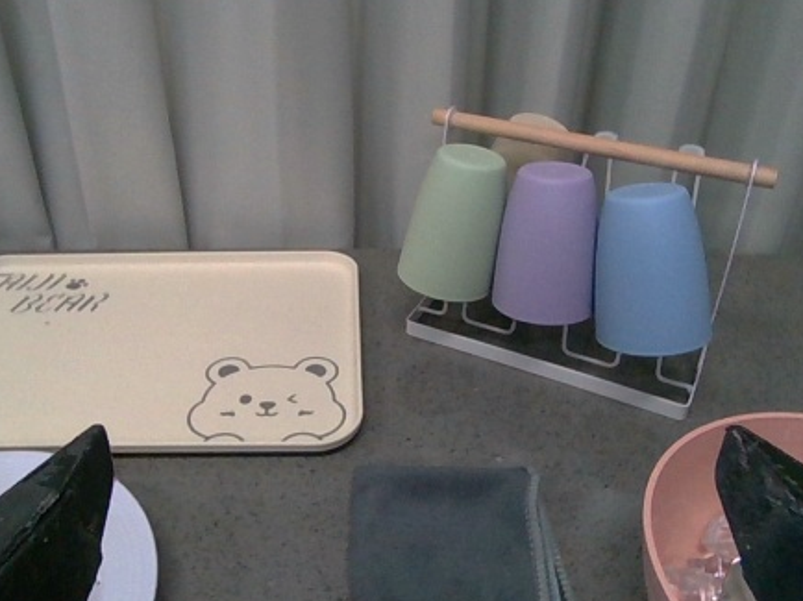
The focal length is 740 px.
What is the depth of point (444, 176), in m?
0.560
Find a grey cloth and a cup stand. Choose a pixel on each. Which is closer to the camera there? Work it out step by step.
Grey cloth: pixel (456, 574), depth: about 42.3 cm
Cup stand: pixel (567, 354), depth: about 60.0 cm
Compare the depths: 42.3 < 60.0
Closer: grey cloth
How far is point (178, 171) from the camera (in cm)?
75.0
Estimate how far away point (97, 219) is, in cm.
75.6
